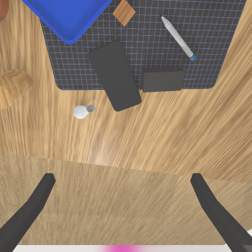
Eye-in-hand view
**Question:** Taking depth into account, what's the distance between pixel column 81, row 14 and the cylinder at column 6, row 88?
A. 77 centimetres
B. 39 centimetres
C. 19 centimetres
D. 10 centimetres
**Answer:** C.

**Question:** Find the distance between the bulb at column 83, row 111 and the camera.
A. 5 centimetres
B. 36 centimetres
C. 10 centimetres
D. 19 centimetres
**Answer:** B.

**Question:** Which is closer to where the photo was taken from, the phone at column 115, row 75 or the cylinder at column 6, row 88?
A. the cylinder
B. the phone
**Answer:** A.

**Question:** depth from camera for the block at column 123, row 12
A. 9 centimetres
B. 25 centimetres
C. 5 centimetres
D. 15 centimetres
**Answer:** B.

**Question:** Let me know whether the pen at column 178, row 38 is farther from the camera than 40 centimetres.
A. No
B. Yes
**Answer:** A.

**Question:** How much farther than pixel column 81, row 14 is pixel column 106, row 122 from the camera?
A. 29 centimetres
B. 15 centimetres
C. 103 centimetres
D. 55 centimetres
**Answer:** B.

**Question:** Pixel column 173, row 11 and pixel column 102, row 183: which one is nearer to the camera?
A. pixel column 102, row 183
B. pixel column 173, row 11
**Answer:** B.

